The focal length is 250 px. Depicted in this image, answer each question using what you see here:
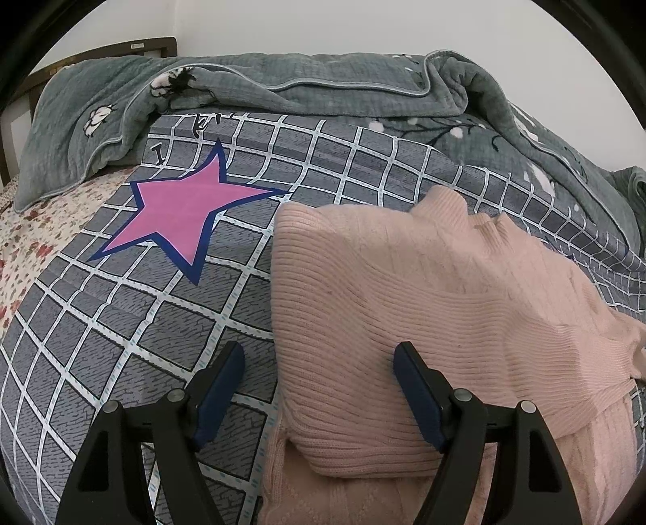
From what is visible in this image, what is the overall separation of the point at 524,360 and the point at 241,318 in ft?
0.587

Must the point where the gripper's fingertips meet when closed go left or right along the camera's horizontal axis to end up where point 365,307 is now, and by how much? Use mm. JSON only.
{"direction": "right", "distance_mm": 23}

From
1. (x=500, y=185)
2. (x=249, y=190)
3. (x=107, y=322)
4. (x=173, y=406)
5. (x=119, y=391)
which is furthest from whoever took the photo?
(x=500, y=185)

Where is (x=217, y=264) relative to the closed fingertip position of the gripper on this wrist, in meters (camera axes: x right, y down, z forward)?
(-0.066, -0.046, 0.021)

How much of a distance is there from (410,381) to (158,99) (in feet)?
1.336

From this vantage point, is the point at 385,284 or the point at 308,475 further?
the point at 385,284

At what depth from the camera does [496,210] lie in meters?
0.253

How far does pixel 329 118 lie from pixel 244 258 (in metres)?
0.218

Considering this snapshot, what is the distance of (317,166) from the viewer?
0.246 metres

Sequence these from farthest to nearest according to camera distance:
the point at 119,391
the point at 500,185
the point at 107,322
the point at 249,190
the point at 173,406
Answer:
the point at 500,185 → the point at 249,190 → the point at 107,322 → the point at 119,391 → the point at 173,406

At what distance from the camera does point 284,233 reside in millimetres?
123

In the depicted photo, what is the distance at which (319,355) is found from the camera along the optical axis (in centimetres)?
9.8

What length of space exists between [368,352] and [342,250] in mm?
55

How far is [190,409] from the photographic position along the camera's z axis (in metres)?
0.064

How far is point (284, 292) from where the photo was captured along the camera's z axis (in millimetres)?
113

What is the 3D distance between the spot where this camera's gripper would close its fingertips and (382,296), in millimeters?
44

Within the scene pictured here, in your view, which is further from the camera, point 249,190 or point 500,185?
point 500,185

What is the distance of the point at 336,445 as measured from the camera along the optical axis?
0.078 metres

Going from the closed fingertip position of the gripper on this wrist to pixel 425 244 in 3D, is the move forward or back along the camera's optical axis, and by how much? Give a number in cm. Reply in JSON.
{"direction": "forward", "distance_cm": 4.8}

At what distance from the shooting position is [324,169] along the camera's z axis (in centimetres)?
24.7

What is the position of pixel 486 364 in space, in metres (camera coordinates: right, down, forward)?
(0.095, 0.047, 0.113)

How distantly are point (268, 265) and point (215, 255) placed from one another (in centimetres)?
3.8

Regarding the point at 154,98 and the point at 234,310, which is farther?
the point at 154,98

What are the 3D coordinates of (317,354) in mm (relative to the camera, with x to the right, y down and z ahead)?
(-1, 30, 98)

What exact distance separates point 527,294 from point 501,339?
7.7 centimetres

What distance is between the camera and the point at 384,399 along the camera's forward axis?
3.74 inches

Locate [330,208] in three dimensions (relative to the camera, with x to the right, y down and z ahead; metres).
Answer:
(0.008, -0.056, 0.186)
